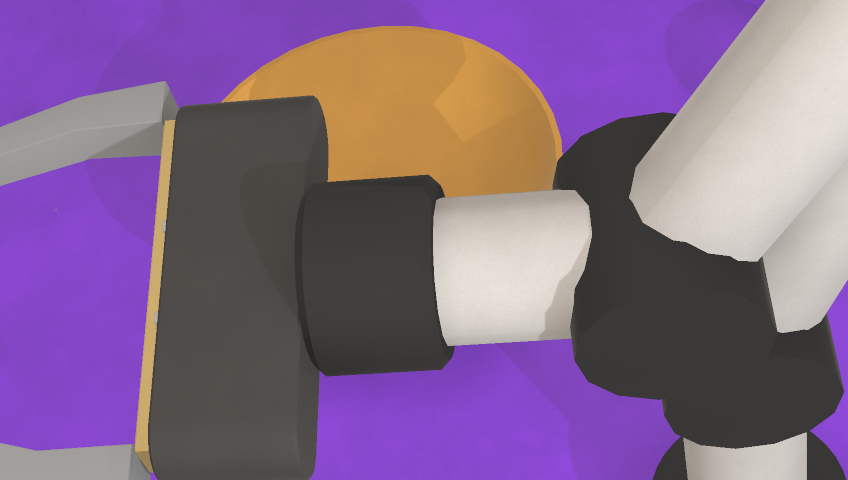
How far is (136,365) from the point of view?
94.4cm

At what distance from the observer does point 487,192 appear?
3.150 feet

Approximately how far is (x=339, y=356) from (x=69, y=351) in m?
0.366

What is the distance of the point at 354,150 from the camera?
98.9 cm

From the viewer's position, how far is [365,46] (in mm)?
979

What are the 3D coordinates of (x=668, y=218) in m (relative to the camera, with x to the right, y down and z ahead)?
(0.074, -0.006, 0.591)

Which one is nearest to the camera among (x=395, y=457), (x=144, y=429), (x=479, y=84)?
(x=144, y=429)

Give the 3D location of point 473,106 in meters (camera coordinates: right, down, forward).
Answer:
(0.024, -0.066, 0.970)

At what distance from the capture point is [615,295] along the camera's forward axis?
0.589m

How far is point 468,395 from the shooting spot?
90.5 centimetres

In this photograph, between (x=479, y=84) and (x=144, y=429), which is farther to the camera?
(x=479, y=84)

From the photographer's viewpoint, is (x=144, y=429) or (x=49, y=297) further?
(x=49, y=297)

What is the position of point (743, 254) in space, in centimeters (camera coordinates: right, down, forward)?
(9.7, 0.4, 59.3)

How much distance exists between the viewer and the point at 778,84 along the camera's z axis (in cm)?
55.4

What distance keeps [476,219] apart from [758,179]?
0.094 meters

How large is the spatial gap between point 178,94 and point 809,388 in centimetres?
46.3

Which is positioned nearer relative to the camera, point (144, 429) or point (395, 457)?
point (144, 429)

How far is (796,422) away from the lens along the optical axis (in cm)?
69.9

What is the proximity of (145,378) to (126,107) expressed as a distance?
0.343 feet

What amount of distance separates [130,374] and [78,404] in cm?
2.8

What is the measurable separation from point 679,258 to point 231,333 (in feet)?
0.469

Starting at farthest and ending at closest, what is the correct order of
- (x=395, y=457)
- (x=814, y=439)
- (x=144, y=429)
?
1. (x=395, y=457)
2. (x=814, y=439)
3. (x=144, y=429)

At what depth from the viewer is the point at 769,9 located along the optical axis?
558mm
